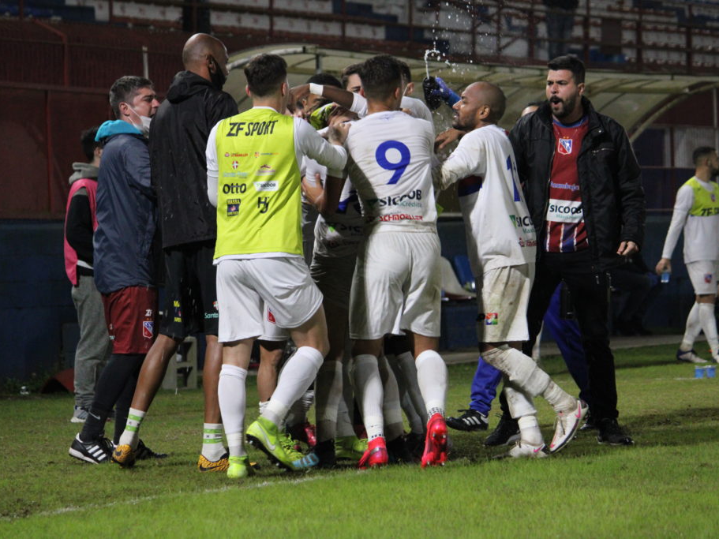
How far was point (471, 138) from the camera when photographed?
12791 millimetres

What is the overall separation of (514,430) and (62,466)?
2.78 metres

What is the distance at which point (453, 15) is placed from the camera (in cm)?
5185

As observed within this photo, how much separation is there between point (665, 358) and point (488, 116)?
1416 cm

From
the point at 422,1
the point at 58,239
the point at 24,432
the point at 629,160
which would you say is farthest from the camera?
the point at 422,1

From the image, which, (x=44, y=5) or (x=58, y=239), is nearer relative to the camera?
(x=58, y=239)

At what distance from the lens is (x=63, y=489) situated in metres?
11.6

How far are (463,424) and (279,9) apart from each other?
99.4 feet

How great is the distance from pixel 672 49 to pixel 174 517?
44398mm

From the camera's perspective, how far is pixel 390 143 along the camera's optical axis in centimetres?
1219

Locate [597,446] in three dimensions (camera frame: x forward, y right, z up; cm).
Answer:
(1333, 136, -101)

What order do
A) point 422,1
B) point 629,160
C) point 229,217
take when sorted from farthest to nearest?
point 422,1 > point 629,160 > point 229,217

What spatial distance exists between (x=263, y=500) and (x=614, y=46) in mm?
47307

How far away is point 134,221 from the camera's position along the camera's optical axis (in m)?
13.7

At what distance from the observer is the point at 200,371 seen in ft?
92.0

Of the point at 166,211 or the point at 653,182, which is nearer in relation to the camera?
the point at 166,211

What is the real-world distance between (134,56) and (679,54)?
33.0 meters

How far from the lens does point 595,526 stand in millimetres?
8816

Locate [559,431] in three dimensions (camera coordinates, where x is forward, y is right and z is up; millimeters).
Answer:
(12543, 1080, -872)

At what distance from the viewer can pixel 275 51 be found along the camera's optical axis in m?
25.4

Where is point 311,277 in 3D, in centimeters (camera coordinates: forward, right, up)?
(1196, -25, -4)

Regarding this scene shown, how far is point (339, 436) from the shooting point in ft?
42.3

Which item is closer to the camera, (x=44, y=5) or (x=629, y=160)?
(x=629, y=160)
